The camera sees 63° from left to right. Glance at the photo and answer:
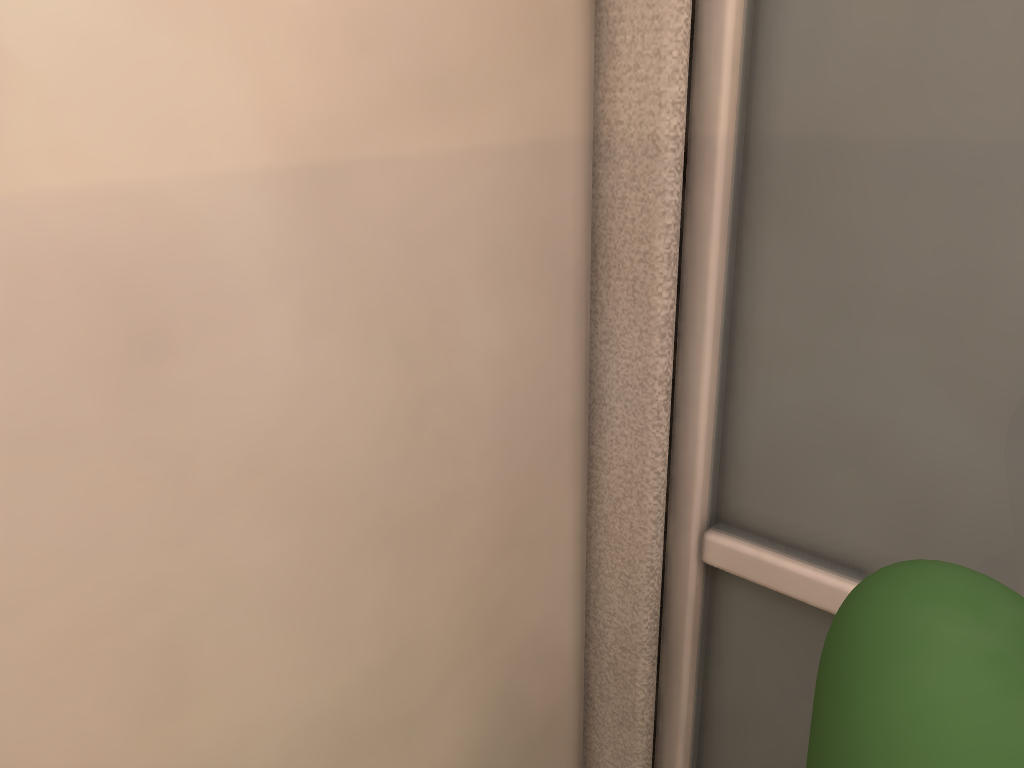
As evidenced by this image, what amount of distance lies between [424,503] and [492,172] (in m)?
0.365

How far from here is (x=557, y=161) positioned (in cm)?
96.6

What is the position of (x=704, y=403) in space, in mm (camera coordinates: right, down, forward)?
(246, 25, 1076)

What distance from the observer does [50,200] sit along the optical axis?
57.7 cm

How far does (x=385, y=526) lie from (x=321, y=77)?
447 mm

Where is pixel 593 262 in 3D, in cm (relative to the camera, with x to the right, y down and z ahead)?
(10.2, -15.2, 105.5)

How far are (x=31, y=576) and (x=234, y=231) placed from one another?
0.993 ft

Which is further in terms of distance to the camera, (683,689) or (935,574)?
(683,689)

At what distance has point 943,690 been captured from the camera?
0.553m

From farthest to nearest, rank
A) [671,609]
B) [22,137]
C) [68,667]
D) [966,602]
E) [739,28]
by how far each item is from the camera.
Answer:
[671,609]
[739,28]
[68,667]
[966,602]
[22,137]

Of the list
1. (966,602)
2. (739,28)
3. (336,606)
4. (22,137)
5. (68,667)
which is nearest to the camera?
(22,137)

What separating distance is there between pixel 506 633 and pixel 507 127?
0.632 metres

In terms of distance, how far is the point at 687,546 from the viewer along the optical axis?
1153mm

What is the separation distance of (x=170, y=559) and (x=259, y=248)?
27.1cm

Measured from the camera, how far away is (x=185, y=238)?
65.4 cm

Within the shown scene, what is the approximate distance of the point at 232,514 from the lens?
0.743 meters

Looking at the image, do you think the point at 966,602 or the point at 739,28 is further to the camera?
the point at 739,28

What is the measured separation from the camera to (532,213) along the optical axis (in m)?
0.954

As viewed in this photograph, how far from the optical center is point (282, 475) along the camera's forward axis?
2.539ft

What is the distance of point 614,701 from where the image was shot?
124.7cm

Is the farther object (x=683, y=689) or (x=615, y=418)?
(x=683, y=689)

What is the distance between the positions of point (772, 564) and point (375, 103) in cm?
74.0

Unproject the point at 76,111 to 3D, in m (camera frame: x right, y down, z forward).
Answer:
(-0.298, -0.187, 0.576)
